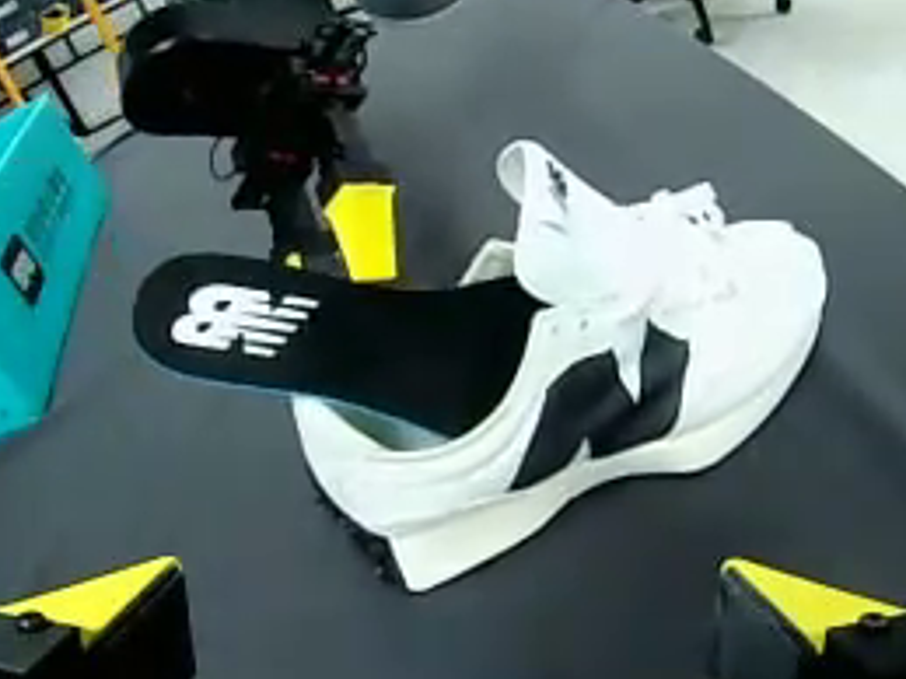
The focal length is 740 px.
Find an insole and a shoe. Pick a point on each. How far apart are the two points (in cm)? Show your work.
Insole: pixel (418, 355), depth ~ 30.0 cm
Shoe: pixel (676, 327), depth ~ 34.3 cm
Offset across the image ~ 12.2 cm
Depth offset = 34.3 - 30.0 = 4.3 cm
Total distance = sqrt(offset across the image**2 + depth offset**2) = sqrt(12.2**2 + 4.3**2) = 12.9 cm
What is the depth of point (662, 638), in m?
0.29
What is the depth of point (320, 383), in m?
0.27
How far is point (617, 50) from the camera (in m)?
0.73
